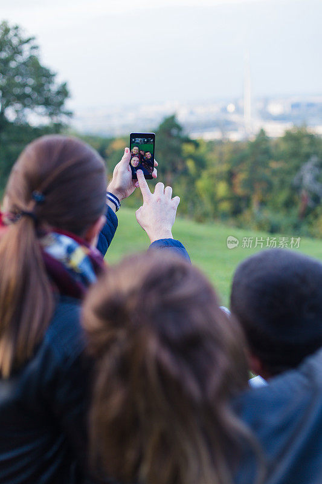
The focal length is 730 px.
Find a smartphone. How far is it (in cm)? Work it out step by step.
Position in the image: (142, 153)
Opposite edges: (142, 132), (146, 178)
Span in pixels = sqrt((146 - 142)^2 + (178 - 132)^2) = 46 px
Physical span: about 14.0 cm
Distance = focal length * physical span / span in pixels = 730 * 14.0 / 46 = 222.2 cm
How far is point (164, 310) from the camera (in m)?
1.319
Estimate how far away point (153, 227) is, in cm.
201.4
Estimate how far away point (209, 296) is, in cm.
135.5
